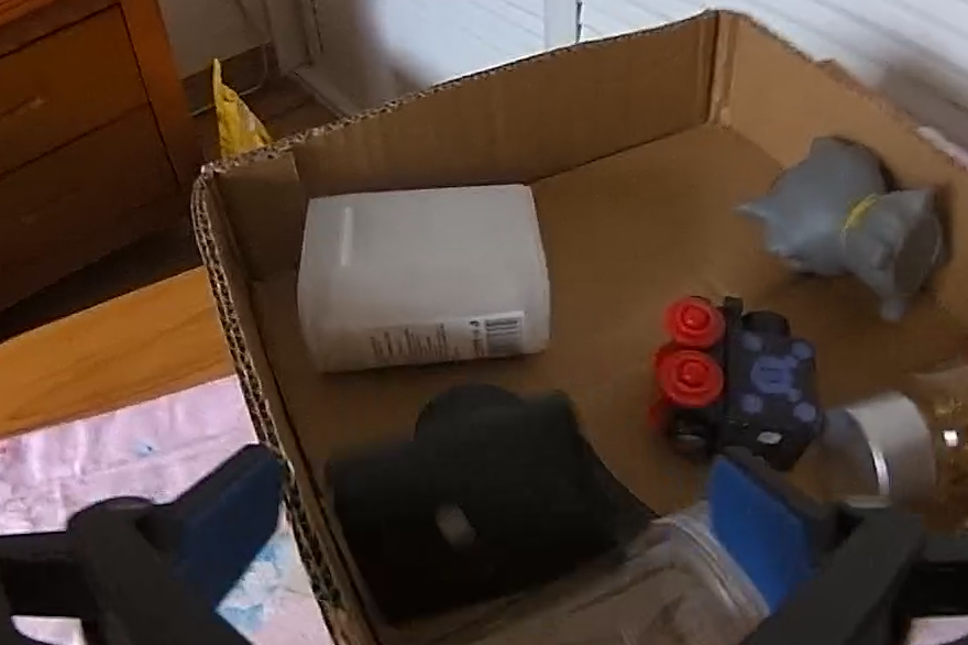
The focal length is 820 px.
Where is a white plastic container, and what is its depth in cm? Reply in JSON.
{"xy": [405, 277], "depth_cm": 27.2}
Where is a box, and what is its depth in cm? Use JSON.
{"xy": [637, 139], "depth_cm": 38.5}
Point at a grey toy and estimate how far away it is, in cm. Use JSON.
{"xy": [833, 218], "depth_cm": 28.2}
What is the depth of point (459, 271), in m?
0.274
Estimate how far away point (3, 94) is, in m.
0.846
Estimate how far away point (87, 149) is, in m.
0.971
